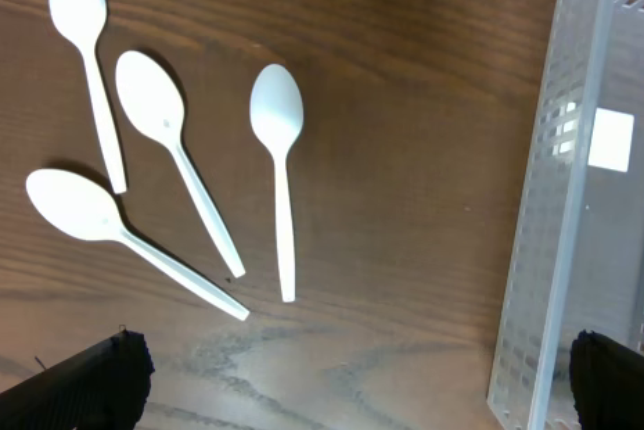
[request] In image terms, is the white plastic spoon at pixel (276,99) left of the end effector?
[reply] yes
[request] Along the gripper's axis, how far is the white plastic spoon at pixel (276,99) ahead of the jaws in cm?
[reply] 24.6
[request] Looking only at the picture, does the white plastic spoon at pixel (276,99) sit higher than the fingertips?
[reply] yes
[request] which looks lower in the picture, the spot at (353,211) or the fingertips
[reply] the fingertips
